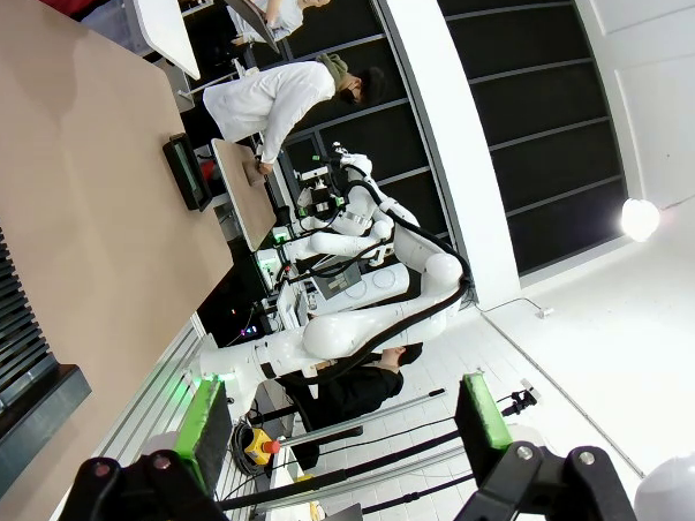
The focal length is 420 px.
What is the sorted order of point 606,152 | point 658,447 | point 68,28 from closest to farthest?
point 68,28
point 658,447
point 606,152

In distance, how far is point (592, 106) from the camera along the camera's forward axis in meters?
4.877

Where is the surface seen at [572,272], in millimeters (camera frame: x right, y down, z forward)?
(3106, 157, 5211)

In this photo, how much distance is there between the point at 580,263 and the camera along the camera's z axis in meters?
5.289

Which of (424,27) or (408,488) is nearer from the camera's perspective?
(408,488)

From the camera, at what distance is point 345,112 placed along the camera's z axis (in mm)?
4780

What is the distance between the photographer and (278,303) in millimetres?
2151

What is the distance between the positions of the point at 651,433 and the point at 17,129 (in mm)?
3660

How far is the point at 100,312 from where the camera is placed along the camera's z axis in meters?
0.453

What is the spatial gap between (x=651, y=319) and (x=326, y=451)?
11.753 ft

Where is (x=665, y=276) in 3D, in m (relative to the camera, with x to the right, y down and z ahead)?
(3.897, 0.172, 4.074)

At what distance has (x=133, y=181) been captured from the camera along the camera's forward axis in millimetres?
661

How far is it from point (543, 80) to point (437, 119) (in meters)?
1.719

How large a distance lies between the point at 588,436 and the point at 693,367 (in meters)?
1.239

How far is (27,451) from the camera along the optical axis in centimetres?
21.4

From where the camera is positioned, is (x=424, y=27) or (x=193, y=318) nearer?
(x=193, y=318)

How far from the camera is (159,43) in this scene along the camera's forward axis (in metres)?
1.087

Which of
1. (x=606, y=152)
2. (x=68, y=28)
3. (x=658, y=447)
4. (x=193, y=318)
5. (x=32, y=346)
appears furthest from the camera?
(x=606, y=152)

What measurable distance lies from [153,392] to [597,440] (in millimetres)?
3157

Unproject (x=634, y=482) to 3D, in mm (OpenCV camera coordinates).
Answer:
(1975, 1512, 2088)

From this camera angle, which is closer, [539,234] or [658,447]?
[658,447]

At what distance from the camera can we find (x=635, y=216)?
8.715 feet

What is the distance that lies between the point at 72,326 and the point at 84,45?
505 mm
